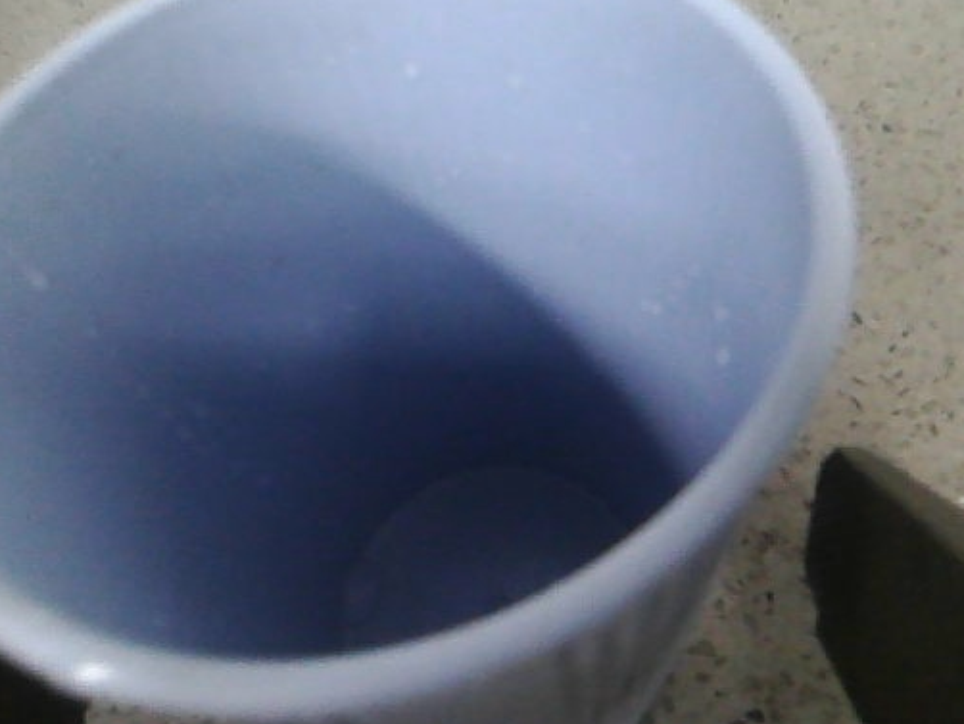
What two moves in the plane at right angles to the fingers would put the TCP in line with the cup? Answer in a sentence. Correction is 0.8 in left and 0.4 in up.
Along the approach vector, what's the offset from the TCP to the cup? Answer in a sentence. It's 1.2 in.
